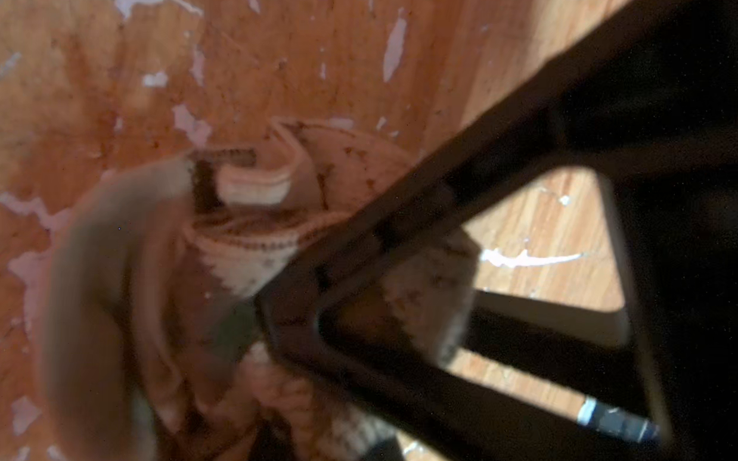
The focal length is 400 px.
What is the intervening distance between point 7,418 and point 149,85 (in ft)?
0.263

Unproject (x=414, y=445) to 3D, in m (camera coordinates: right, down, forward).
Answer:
(0.015, 0.072, 0.162)

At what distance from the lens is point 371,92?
101 mm

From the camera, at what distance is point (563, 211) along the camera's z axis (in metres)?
0.151

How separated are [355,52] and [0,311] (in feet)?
0.318

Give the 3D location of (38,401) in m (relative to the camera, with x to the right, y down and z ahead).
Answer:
(-0.078, 0.038, 0.091)

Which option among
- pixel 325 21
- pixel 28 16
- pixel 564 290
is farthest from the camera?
pixel 564 290

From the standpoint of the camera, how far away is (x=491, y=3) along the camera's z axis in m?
0.107

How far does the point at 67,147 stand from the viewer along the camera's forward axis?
0.243 ft

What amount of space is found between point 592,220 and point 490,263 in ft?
0.152

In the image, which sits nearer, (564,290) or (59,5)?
(59,5)

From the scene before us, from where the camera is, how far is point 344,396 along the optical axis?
75 millimetres

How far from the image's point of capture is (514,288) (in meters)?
0.154

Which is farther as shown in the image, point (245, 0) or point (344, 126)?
point (344, 126)

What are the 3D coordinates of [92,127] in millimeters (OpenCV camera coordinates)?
(-57, -20, 75)

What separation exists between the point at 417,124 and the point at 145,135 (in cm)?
6.9

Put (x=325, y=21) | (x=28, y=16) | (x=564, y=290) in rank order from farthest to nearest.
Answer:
1. (x=564, y=290)
2. (x=325, y=21)
3. (x=28, y=16)

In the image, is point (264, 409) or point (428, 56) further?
point (428, 56)

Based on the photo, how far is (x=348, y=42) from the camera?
0.306ft

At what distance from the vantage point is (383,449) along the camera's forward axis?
0.255 feet

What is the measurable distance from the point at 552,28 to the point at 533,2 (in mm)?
11

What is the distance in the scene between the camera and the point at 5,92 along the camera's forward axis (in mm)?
66
